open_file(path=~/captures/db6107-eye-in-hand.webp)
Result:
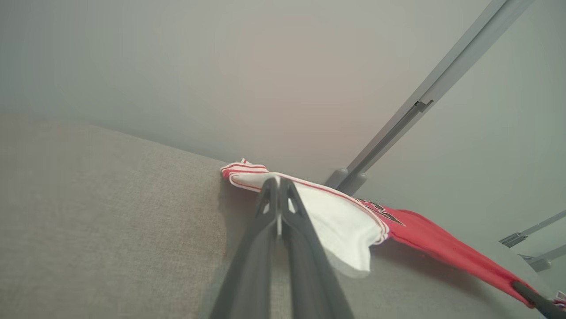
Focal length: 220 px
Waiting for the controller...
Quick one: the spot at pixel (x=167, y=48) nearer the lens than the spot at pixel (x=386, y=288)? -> nope
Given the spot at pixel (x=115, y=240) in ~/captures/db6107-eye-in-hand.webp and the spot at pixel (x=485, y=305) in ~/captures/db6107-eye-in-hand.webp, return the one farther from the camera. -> spot at pixel (x=485, y=305) in ~/captures/db6107-eye-in-hand.webp
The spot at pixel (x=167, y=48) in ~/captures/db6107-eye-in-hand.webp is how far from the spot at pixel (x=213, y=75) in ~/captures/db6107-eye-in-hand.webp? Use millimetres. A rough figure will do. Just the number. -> 73
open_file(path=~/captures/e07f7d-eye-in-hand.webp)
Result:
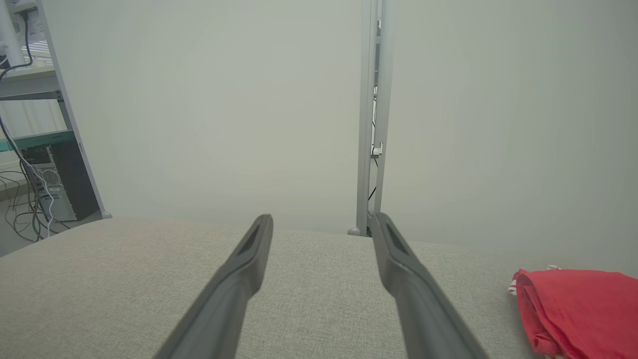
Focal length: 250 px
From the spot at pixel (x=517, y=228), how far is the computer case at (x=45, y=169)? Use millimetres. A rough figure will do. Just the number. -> 1819
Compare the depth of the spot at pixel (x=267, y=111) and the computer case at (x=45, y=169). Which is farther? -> computer case at (x=45, y=169)
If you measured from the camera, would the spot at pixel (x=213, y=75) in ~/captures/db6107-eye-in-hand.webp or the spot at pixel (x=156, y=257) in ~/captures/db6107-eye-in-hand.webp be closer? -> spot at pixel (x=156, y=257) in ~/captures/db6107-eye-in-hand.webp
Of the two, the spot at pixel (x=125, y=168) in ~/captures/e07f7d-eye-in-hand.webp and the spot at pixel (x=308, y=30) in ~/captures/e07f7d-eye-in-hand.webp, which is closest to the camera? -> spot at pixel (x=308, y=30) in ~/captures/e07f7d-eye-in-hand.webp
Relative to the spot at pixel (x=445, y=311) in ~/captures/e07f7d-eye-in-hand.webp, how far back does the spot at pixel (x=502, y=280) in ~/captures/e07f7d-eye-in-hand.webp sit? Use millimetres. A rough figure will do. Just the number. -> 267
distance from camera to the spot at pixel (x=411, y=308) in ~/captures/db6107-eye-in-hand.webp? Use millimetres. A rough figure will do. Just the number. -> 224
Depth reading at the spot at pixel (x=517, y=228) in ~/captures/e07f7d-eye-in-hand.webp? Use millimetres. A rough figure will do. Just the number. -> 646
